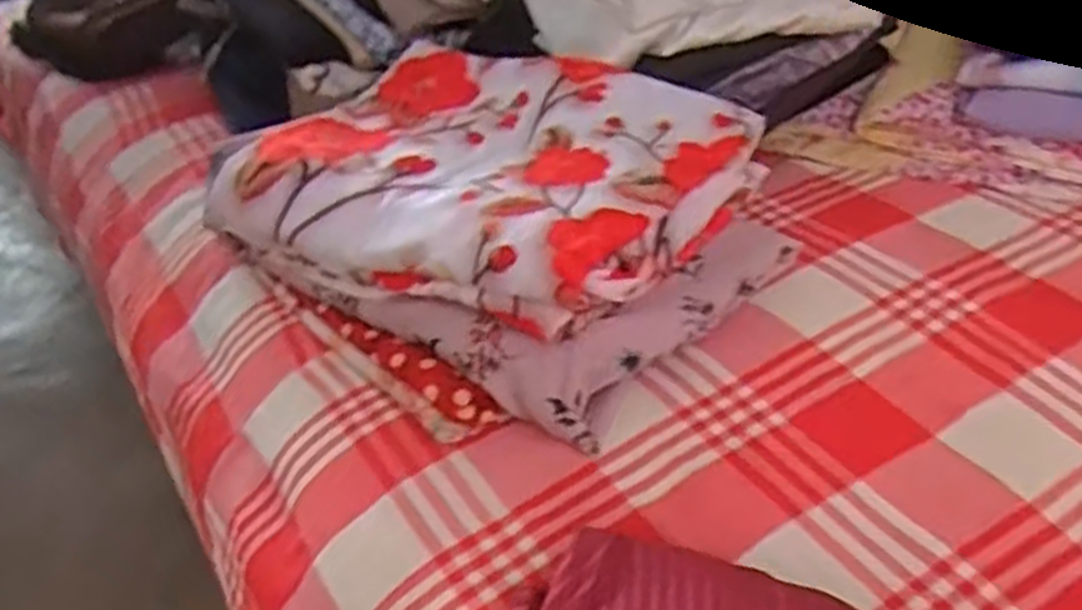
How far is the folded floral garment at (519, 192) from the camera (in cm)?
63.2
